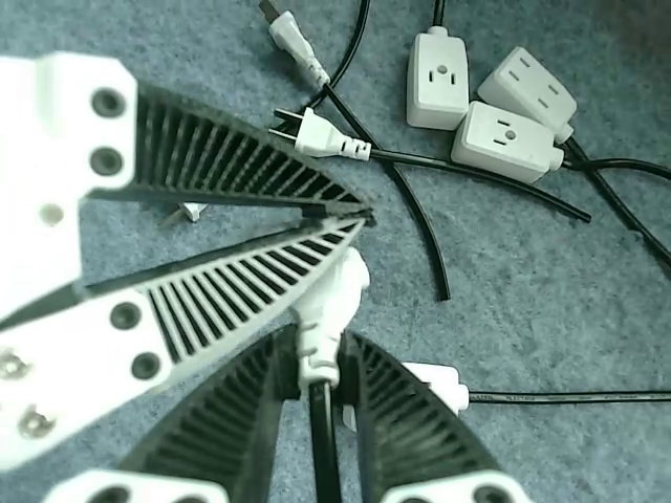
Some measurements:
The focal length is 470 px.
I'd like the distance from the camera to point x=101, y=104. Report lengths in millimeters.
82 millimeters
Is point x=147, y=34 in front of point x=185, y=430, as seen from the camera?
no
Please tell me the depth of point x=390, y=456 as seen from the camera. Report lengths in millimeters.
79 millimeters
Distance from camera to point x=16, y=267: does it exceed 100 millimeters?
no
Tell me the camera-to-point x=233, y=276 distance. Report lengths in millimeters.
102 millimeters
